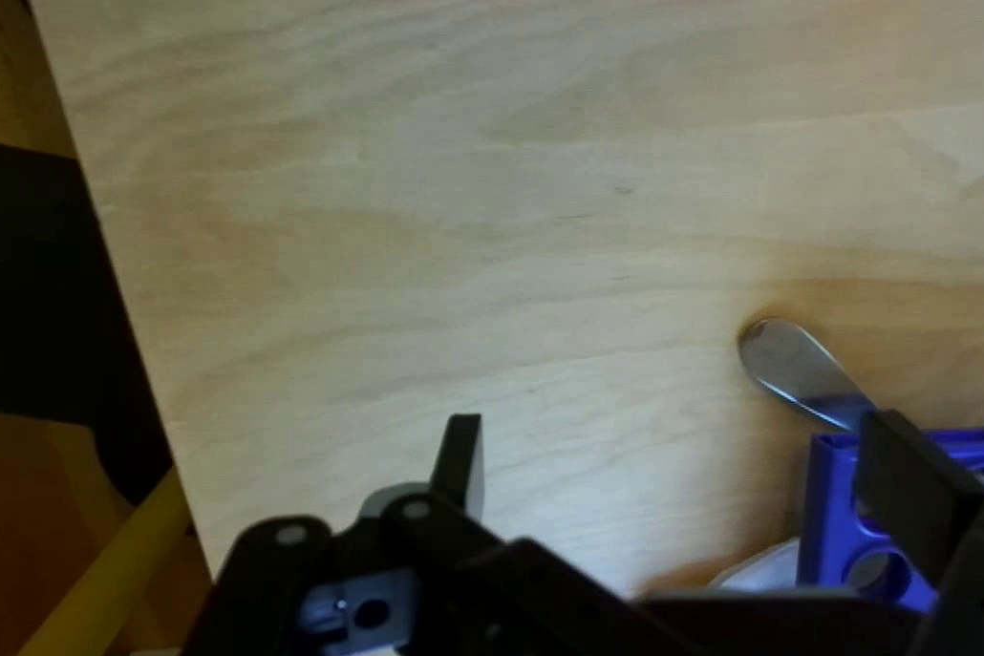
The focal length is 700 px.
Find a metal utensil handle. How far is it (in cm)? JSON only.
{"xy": [792, 369], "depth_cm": 26.5}
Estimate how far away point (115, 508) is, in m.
1.138
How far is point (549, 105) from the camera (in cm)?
23.1
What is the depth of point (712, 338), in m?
0.262
